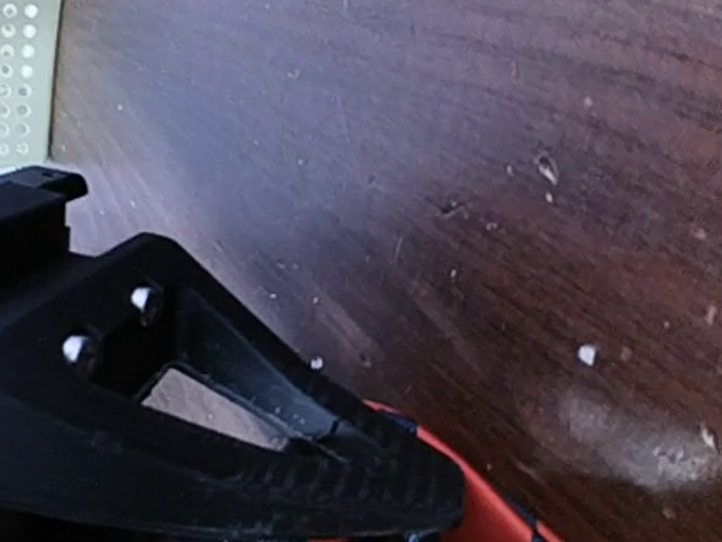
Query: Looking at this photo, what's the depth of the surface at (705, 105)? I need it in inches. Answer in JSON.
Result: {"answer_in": 2.6}
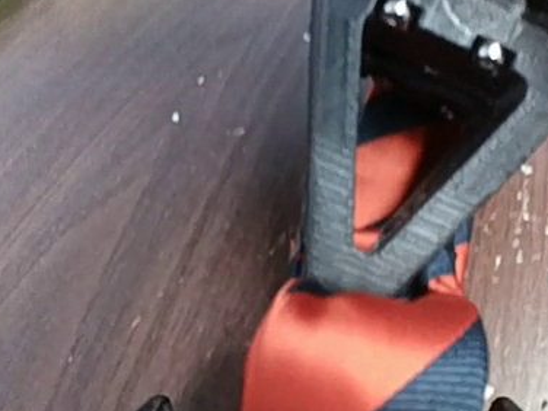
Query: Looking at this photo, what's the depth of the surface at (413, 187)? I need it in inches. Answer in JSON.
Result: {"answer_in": 4.4}
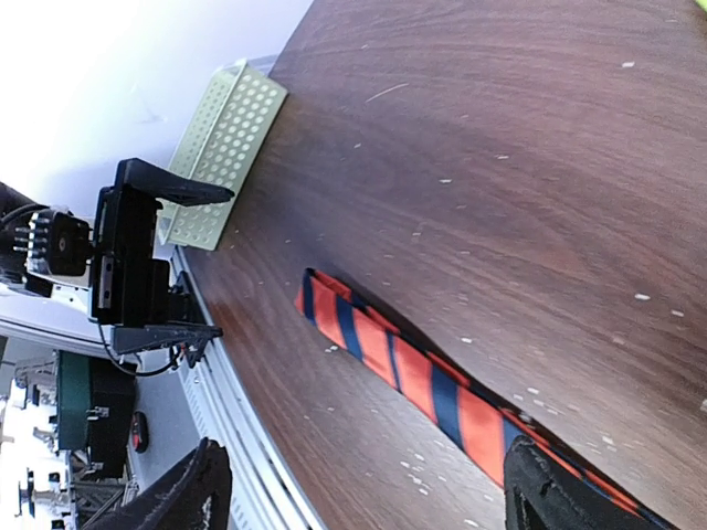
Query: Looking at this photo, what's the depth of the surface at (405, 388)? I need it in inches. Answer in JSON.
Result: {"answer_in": 9.1}
